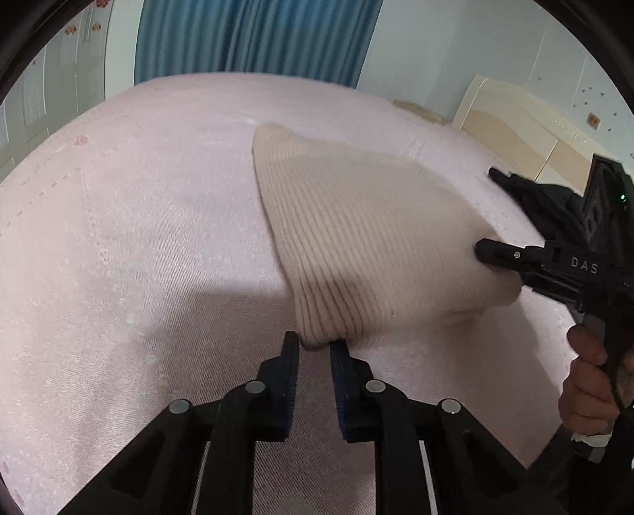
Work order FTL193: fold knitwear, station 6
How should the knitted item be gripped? Gently, without snagging the knit
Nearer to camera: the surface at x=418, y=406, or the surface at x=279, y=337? In this photo, of the surface at x=418, y=406 and the surface at x=279, y=337, the one closer to the camera is the surface at x=418, y=406.
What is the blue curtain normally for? Blocking light and giving privacy
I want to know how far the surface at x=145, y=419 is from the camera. Seen from the camera, the surface at x=145, y=419 lies at a depth of 0.088 m.
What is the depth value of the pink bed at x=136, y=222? The estimated depth of the pink bed at x=136, y=222 from the camera is 0.181 m.
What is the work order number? The work order number is FTL193.
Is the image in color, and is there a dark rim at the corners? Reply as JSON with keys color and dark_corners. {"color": true, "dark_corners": true}
